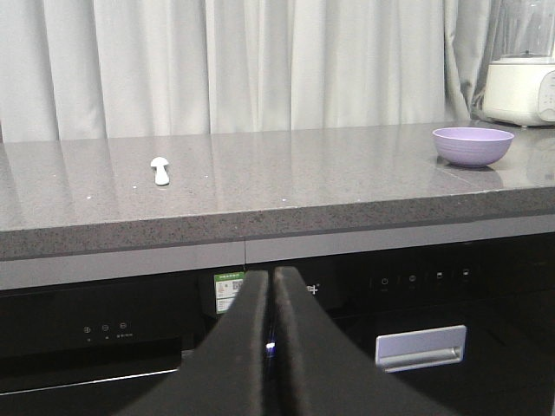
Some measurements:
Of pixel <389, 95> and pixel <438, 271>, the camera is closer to pixel <438, 271>.
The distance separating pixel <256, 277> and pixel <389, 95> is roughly 1231 mm.
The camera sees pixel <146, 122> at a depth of 1158 mm.
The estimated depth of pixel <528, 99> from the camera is 1105 mm.
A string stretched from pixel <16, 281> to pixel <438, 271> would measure 616 mm.
